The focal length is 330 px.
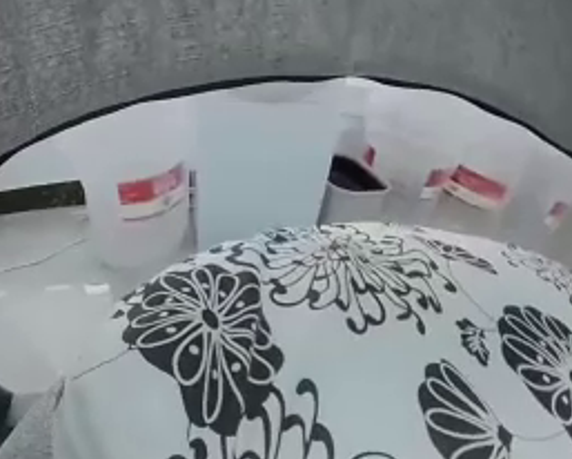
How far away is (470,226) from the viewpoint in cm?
106.8

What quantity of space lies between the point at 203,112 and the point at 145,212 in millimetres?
257

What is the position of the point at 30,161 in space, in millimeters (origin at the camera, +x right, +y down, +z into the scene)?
(-830, -290, 961)

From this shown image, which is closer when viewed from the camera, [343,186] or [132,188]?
[132,188]

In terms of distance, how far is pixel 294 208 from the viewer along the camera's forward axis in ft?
2.85

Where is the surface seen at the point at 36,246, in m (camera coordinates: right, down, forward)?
(-0.763, 0.009, 0.877)

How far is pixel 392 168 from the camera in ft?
3.35

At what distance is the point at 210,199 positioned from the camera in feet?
2.67

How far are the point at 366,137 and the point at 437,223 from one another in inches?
12.34

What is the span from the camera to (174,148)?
0.75m

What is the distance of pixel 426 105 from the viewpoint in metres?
0.91

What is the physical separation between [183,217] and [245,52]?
0.71 meters

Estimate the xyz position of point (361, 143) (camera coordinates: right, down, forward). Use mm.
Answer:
(222, -250, 1061)

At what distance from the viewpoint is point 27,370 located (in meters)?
0.54

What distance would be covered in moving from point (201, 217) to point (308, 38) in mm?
663

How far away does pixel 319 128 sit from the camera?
30.68 inches

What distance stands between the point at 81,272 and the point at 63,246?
16.3cm

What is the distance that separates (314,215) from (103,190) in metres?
0.51

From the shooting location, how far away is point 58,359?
0.58 m

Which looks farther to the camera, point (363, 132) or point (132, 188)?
point (363, 132)
